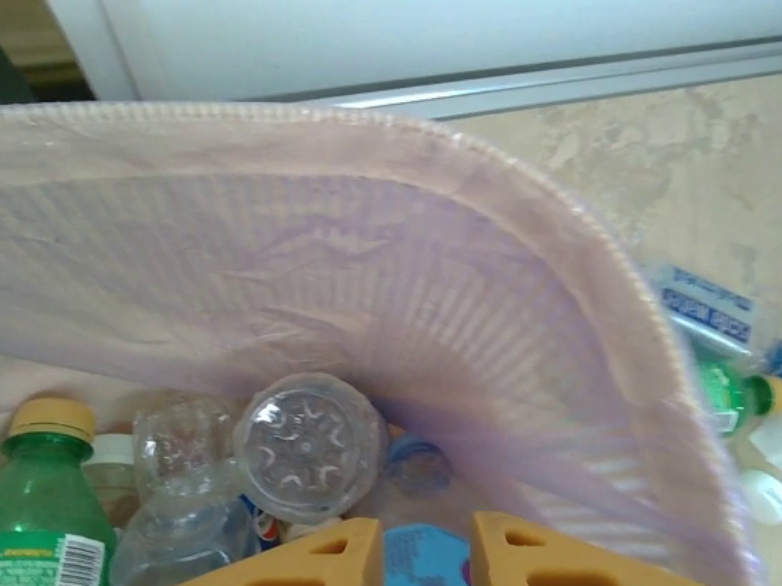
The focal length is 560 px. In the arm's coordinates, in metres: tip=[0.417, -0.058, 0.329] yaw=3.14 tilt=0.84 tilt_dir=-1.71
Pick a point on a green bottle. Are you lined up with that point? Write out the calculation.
Green bottle: at (33, 554)
Spot straight below the gripper: (349, 550)
Gap right in the image ≈ -0.113 m
Gap up in the image ≈ -0.003 m
Image right, in the arm's axes = (cos(yaw), sin(yaw)) = (cos(3.14), sin(3.14)) = (-1.000, 0.002)
Image up, in the arm's axes = (-sin(yaw), cos(yaw)) = (-0.002, -1.000)
Move = gap right * image right + gap up * image up = -0.113 * (-1.000, 0.002) + (-0.003) * (-0.002, -1.000) = (0.113, 0.003) m
Target = tip + move = (0.417, -0.058) + (0.113, 0.003) = (0.530, -0.055) m
Distance to move = sqrt(0.113^2 + 0.003^2) = 0.113 m
Lined up (within 0.02 m)? 0.113 >= 0.02, so no
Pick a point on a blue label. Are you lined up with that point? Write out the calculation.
Blue label: at (423, 568)
Spot straight below the gripper: (349, 550)
Gap right in the image ≈ 0.015 m
Gap up in the image ≈ -0.006 m
Image right, in the arm's axes = (cos(yaw), sin(yaw)) = (cos(3.14), sin(3.14)) = (-1.000, 0.002)
Image up, in the arm's axes = (-sin(yaw), cos(yaw)) = (-0.002, -1.000)
Move = gap right * image right + gap up * image up = 0.015 * (-1.000, 0.002) + (-0.006) * (-0.002, -1.000) = (-0.015, 0.006) m
Target = tip + move = (0.417, -0.058) + (-0.015, 0.006) = (0.402, -0.052) m
Distance to move = sqrt((-0.015)^2 + 0.006^2) = 0.016 m
Lined up (within 0.02 m)? 0.016 < 0.02, so yes
